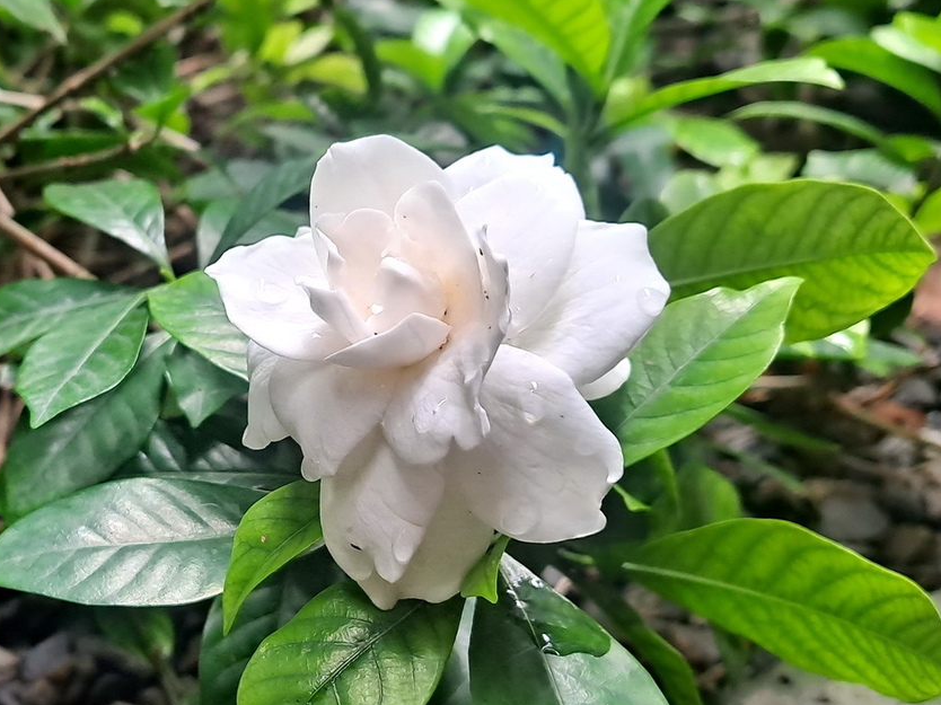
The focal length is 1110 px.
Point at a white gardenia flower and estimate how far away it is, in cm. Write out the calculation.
Position in the image: (441, 357)
Opposite edges: (438, 599), (445, 169)
Apparent size = sqrt((445 - 438)^2 + (599 - 169)^2) = 430 px
Physical size: about 7.7 cm
Depth = focal length * physical size / apparent size = 1110 * 7.7 / 430 = 19.9 cm
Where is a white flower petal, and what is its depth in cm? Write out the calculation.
Position in the image: (537, 454)
Opposite edges: (513, 347), (553, 539)
Apparent size = sqrt((553 - 513)^2 + (539 - 347)^2) = 196 px
Physical size: about 3.4 cm
Depth = focal length * physical size / apparent size = 1110 * 3.4 / 196 = 19.3 cm
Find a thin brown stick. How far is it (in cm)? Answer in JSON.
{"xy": [107, 61], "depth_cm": 36.0}
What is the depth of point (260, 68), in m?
0.494
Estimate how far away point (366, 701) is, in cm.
20.3
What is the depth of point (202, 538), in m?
0.232
